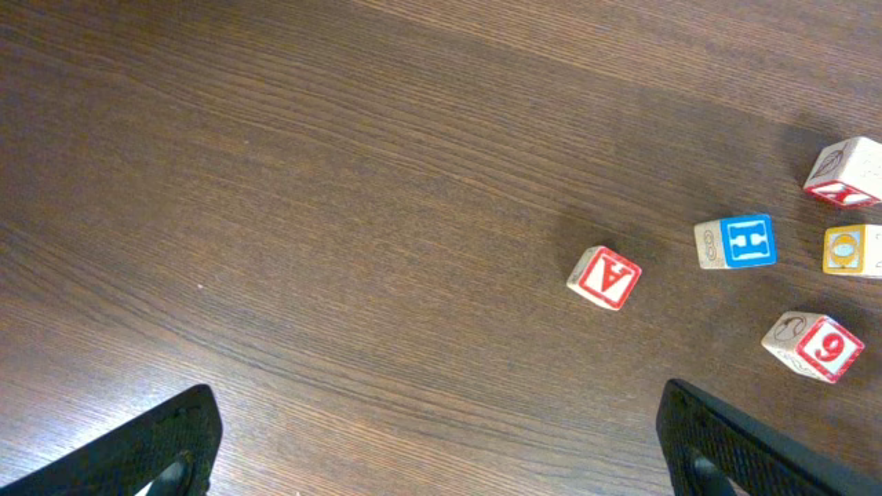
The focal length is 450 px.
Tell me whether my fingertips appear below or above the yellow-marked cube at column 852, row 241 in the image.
The fingertips appear below the yellow-marked cube at column 852, row 241 in the image.
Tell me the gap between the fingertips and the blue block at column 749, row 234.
About 10.1 inches from the blue block at column 749, row 234.
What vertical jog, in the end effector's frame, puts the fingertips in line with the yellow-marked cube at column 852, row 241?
It's 1.7 inches down.
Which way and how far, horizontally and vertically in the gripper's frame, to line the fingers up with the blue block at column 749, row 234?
The gripper should go 7.3 inches to the right and 1.5 inches down.
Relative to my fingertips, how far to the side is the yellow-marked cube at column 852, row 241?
Maybe 9.9 inches to the right.
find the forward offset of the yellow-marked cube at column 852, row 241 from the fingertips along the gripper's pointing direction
That'd be 6.9 inches.
